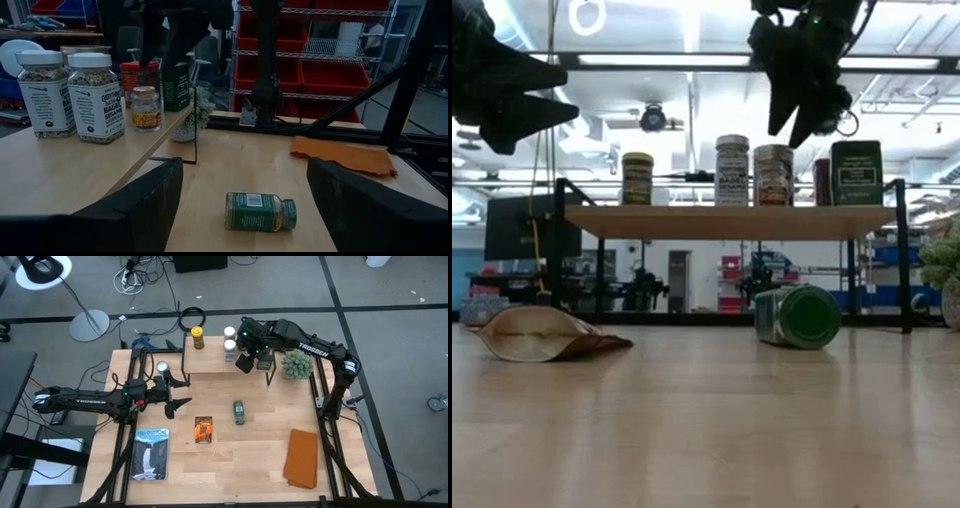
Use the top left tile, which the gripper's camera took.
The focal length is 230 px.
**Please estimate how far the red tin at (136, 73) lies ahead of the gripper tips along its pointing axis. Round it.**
~29 centimetres.

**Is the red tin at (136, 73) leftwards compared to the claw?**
Yes.

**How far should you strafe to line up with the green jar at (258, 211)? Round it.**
4 centimetres right.

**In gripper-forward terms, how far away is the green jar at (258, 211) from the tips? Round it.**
~18 centimetres.

